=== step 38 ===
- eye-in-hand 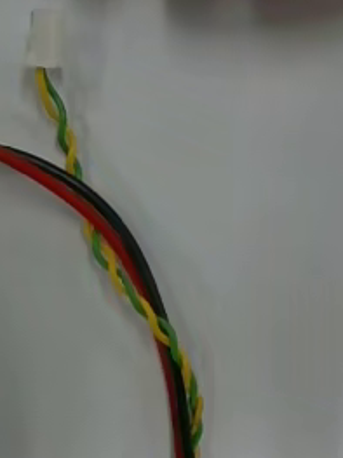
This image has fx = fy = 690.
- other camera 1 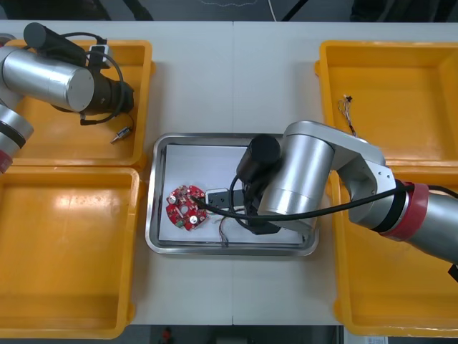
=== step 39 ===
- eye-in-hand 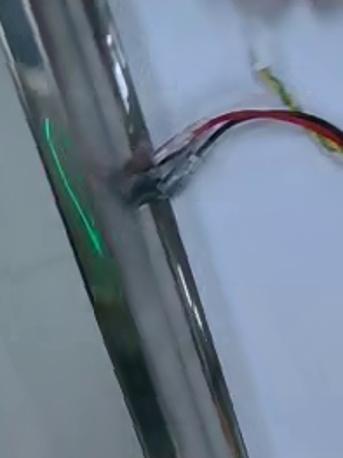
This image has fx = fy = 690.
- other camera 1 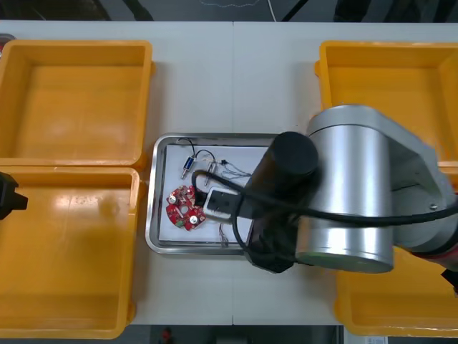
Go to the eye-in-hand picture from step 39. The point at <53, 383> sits 24.0 centimeters from the camera.
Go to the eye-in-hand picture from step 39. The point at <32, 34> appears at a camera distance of 19.0 centimeters.
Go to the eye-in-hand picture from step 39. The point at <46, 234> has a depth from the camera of 23.1 centimeters.
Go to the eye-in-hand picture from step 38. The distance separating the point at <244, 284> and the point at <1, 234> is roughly 4.1 centimeters.
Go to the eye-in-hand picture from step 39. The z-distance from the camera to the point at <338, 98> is 20.9 centimeters.
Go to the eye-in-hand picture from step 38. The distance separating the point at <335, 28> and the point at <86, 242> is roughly 5.2 centimeters.
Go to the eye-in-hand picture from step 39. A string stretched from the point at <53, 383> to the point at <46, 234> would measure 5.4 centimeters.
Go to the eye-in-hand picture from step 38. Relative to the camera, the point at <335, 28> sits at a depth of 10.9 centimeters.
